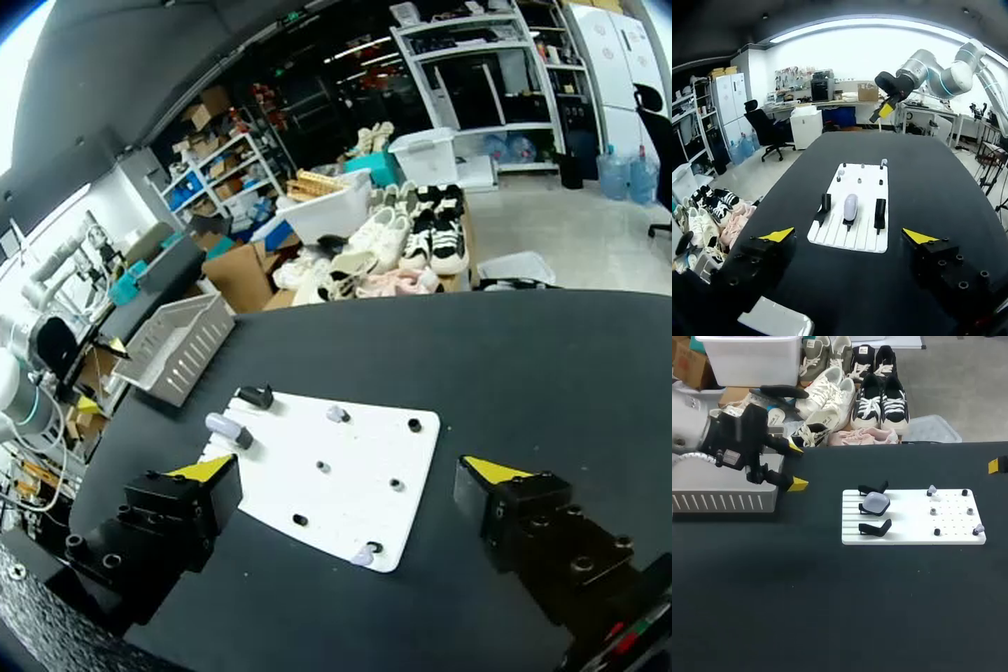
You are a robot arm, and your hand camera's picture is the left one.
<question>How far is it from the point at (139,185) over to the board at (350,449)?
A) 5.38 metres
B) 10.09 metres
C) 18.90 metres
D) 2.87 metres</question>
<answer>A) 5.38 metres</answer>
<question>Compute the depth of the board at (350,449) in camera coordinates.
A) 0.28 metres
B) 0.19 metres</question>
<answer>A) 0.28 metres</answer>
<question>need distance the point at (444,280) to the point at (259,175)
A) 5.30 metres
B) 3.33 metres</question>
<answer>B) 3.33 metres</answer>
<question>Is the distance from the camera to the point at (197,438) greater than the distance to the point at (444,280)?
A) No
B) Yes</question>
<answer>A) No</answer>
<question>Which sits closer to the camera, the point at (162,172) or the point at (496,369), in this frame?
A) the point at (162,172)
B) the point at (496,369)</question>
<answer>B) the point at (496,369)</answer>
